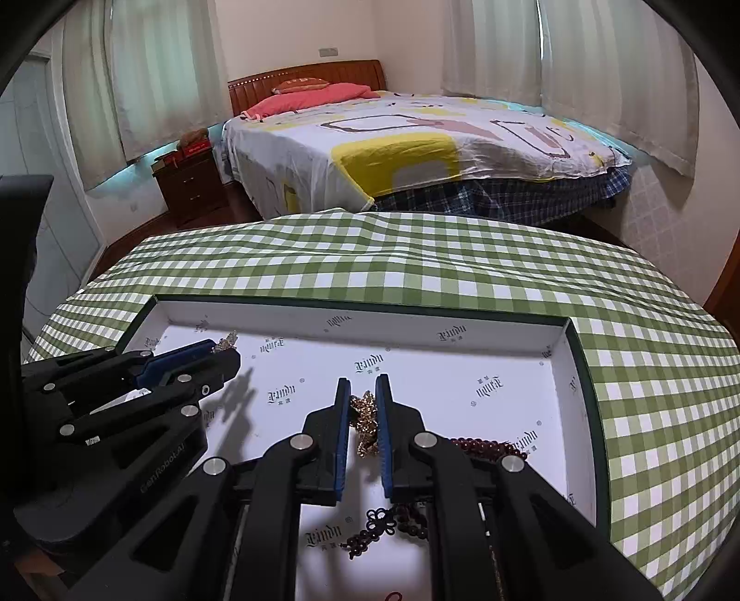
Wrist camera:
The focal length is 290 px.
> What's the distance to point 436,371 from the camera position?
roughly 170 millimeters
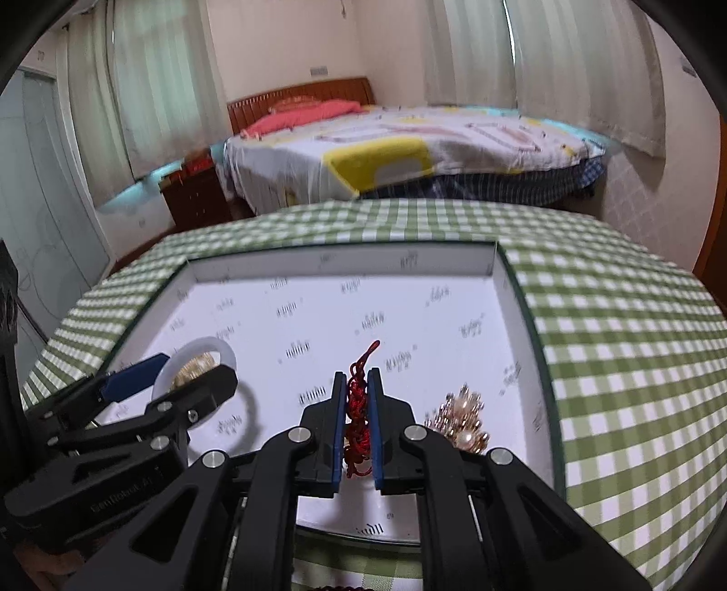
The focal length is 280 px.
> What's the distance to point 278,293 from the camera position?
roughly 253 millimeters
